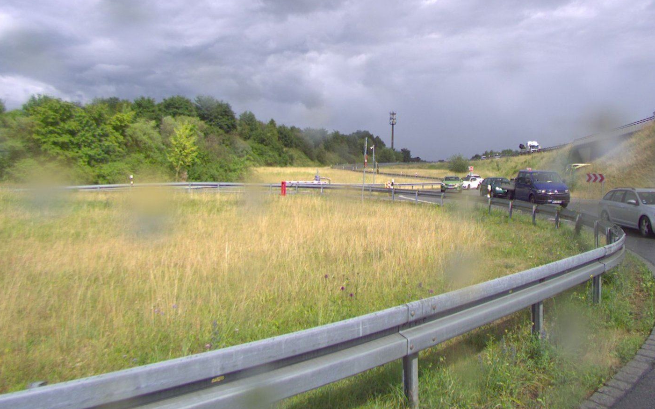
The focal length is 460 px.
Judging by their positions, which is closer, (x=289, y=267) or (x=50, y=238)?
(x=289, y=267)

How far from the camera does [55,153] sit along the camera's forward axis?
48429mm

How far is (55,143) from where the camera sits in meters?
48.5

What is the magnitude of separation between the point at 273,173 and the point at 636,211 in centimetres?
6738

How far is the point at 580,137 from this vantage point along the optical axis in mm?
74869

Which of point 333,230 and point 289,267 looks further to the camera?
point 333,230

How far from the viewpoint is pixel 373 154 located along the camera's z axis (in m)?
37.2

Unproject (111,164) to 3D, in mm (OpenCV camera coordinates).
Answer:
(-21738, -3977, 48863)

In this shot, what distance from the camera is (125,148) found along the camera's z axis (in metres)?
51.1

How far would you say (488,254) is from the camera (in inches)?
409

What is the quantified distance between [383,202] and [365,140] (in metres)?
3.93

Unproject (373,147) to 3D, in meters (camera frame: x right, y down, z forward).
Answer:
(3.82, -4.44, 37.17)

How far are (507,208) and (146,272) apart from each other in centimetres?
1586

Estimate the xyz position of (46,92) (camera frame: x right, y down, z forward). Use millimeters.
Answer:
(-31978, -12376, 55638)

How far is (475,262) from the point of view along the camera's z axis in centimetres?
939

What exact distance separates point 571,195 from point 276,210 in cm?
1814

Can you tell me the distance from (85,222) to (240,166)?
118 feet

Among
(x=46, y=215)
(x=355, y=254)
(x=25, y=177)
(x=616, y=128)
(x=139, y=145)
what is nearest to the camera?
(x=355, y=254)

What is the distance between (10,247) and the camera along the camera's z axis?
48.2 ft

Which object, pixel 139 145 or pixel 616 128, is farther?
pixel 616 128

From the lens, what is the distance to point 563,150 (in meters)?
76.3

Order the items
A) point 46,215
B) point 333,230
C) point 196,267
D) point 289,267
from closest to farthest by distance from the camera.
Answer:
1. point 289,267
2. point 196,267
3. point 333,230
4. point 46,215

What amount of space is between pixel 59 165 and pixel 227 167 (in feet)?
55.5
